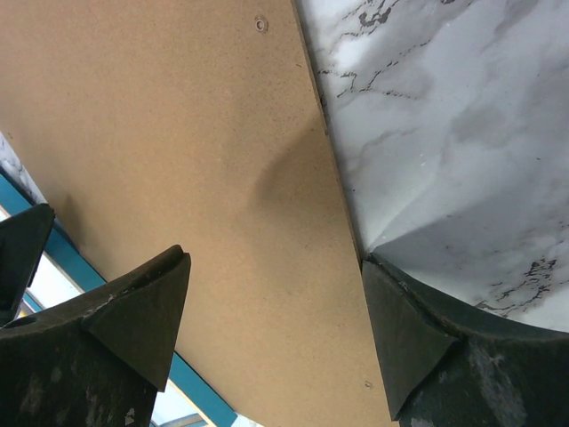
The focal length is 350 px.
How far must the arm move sideways so the gripper is aligned with the brown backing board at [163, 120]?
Left: 2.2 inches.
What's the along-axis gap between the gripper tips and the brown backing board?
2.6 inches.
